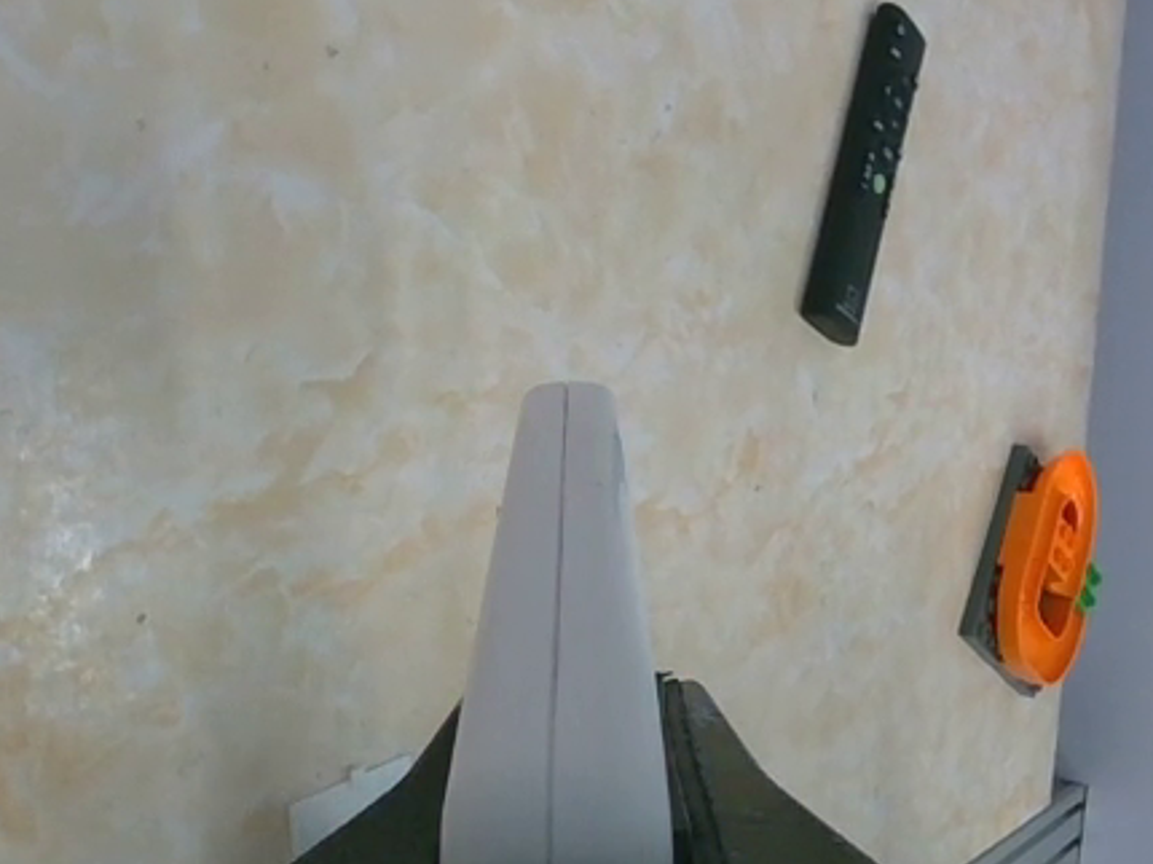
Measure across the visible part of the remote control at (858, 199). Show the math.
Actual size ≈ 15.5 cm
Endpoints: (826, 335), (903, 11)
Apparent size = √((903 - 826)² + (335 - 11)²) = 333 px
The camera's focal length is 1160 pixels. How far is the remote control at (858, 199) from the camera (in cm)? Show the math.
Distance from the camera = focal length · actual size / apparent size = 1160 · 15.5 / 333 = 54.0 cm
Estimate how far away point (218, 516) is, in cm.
31.6
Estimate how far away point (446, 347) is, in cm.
36.8
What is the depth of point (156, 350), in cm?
29.6
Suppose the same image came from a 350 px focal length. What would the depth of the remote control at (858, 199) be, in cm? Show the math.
Distance from the camera = focal length · actual size / apparent size = 350 · 15.5 / 333 = 16.3 cm
